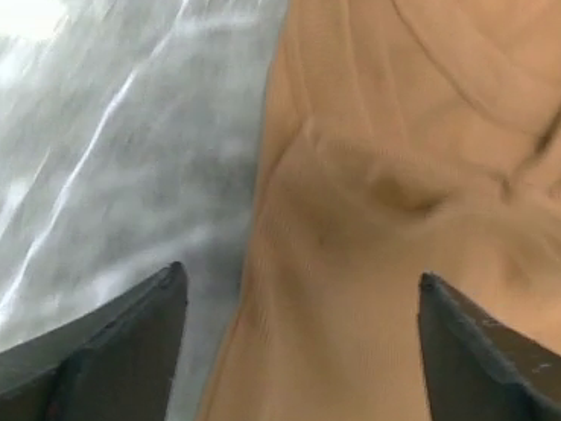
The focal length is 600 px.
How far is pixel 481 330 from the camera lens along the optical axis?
0.331 ft

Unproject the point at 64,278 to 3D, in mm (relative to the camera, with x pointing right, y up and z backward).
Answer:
(-74, -23, -209)

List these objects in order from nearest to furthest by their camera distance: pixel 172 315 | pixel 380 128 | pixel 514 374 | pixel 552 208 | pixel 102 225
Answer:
pixel 514 374 < pixel 172 315 < pixel 102 225 < pixel 380 128 < pixel 552 208

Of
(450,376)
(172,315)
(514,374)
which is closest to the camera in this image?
(514,374)

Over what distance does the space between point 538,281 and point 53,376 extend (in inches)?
9.25

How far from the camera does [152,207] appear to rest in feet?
0.70

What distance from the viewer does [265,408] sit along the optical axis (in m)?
0.24

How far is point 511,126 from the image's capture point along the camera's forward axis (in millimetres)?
257

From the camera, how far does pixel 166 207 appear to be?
21.5cm

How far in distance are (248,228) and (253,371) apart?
0.06 metres

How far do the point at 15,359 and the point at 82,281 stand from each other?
0.12 meters

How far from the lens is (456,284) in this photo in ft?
0.83

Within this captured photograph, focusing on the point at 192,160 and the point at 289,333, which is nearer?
the point at 192,160

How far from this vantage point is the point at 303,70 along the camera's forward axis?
0.22 m

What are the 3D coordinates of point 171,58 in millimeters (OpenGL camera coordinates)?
(-37, 52, -206)

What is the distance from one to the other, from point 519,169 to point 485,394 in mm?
197

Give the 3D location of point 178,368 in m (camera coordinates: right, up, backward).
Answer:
(-0.038, -0.060, -0.229)

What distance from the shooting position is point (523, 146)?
0.852 ft

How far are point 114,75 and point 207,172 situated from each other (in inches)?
1.78

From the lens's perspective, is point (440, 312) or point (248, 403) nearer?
point (440, 312)

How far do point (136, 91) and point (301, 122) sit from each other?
0.199 feet

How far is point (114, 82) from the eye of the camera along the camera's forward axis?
0.20m

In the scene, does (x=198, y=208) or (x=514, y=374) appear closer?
(x=514, y=374)
